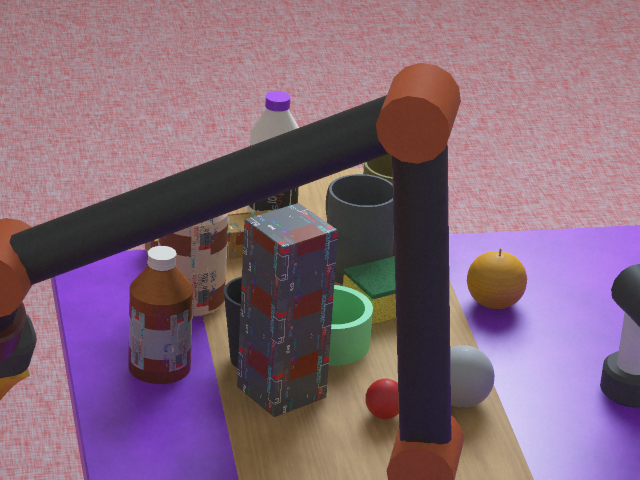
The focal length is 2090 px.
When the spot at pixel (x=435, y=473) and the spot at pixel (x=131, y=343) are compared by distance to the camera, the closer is the spot at pixel (x=435, y=473).
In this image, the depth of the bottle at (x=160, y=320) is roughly 2.21 metres.
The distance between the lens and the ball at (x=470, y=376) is 2.20 metres.
